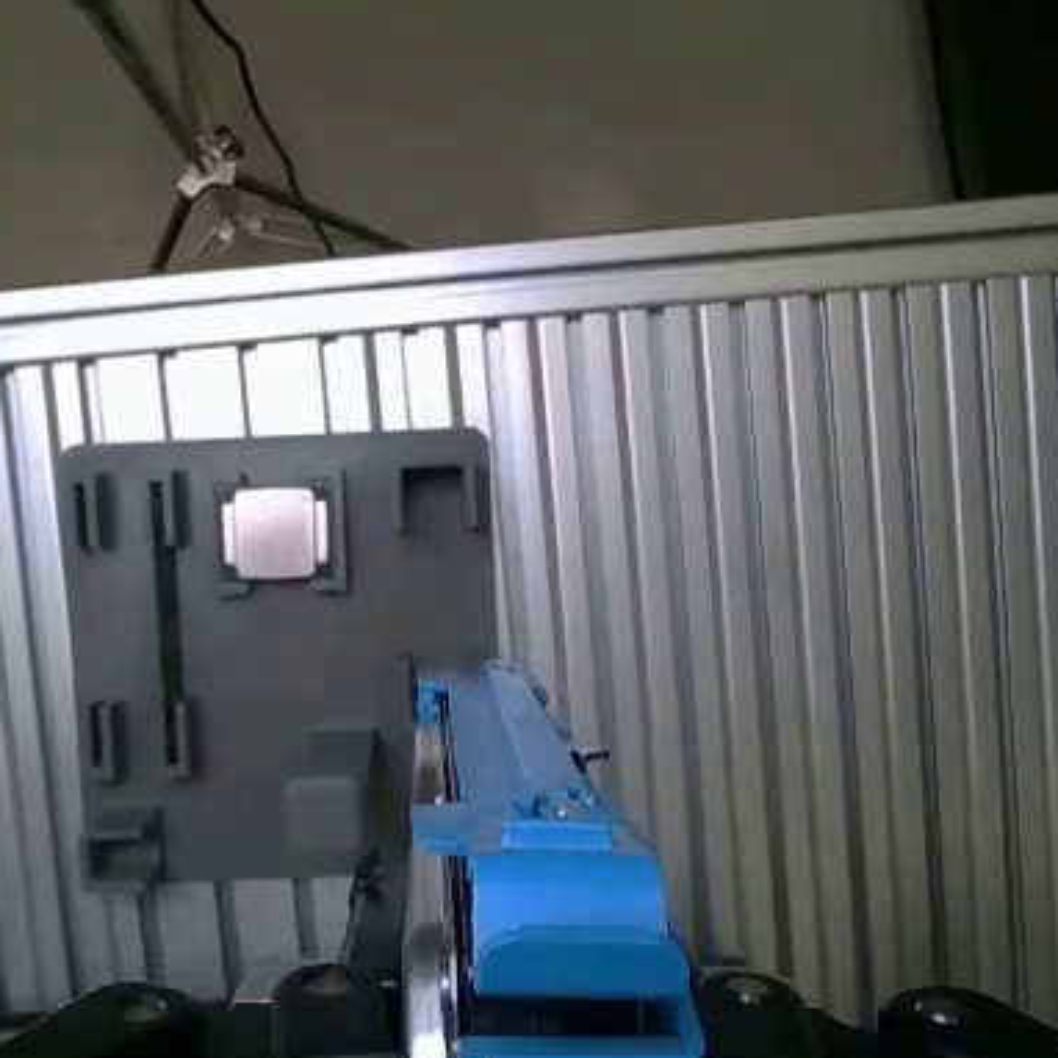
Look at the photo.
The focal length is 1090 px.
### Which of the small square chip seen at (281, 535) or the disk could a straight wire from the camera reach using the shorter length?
The disk

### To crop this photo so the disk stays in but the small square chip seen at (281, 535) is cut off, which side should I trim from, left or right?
Left

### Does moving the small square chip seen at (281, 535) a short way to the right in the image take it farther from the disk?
No

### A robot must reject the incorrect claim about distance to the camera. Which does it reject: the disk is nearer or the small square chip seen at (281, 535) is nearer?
The small square chip is nearer

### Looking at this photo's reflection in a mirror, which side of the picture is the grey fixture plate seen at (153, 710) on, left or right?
Right

